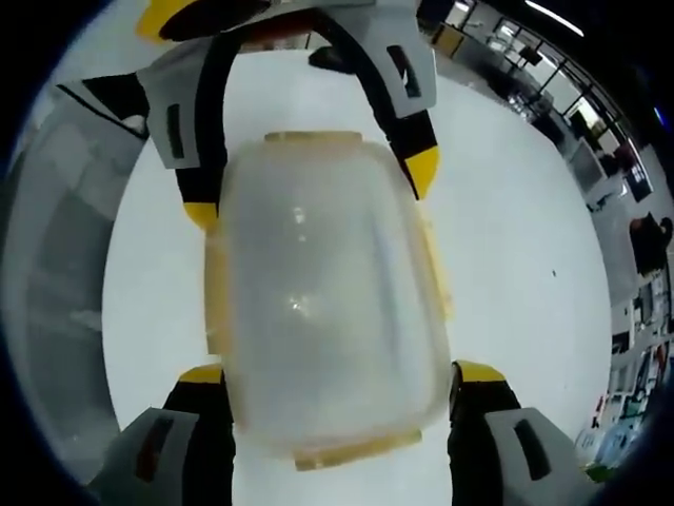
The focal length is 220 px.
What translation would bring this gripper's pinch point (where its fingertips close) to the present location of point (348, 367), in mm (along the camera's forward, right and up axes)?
(-4, -7, -10)

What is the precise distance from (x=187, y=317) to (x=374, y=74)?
0.195 metres

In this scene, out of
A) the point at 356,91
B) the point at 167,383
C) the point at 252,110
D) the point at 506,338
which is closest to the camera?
the point at 167,383

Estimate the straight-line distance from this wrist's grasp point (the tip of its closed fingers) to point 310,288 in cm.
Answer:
4.9

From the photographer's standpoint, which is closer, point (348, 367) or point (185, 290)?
point (348, 367)

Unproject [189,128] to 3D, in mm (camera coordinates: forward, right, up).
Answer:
(67, -65, 56)

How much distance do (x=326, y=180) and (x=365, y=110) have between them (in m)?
0.175

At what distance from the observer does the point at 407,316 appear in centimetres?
13.9

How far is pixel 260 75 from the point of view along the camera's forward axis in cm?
25.0

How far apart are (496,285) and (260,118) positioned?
33.2 cm

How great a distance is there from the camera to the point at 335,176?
158 mm

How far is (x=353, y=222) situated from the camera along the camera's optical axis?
0.153m

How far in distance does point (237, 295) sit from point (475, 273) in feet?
0.710

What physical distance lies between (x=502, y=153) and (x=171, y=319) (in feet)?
1.737

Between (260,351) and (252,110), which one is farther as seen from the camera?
(252,110)

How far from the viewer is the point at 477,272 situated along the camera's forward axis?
0.202m

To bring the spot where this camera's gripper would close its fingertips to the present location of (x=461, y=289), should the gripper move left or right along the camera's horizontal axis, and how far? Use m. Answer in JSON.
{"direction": "right", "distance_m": 0.105}

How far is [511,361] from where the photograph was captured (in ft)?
0.586

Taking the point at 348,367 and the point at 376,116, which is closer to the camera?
the point at 376,116

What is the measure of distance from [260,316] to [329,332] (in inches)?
1.69

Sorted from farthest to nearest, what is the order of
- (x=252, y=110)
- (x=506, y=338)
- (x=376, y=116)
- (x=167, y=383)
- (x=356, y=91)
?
(x=356, y=91)
(x=252, y=110)
(x=506, y=338)
(x=167, y=383)
(x=376, y=116)

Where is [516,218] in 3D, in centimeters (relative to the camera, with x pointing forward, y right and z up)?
(24.7, 25.4, 5.9)

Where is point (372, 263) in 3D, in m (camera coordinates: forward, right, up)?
(0.147, 0.021, -0.002)

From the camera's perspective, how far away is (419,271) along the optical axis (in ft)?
0.490

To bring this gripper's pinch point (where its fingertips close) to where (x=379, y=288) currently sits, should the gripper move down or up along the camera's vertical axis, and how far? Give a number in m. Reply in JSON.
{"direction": "up", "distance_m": 0.037}

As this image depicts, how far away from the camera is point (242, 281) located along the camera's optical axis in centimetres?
13.2

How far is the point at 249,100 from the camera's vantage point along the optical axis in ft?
0.735
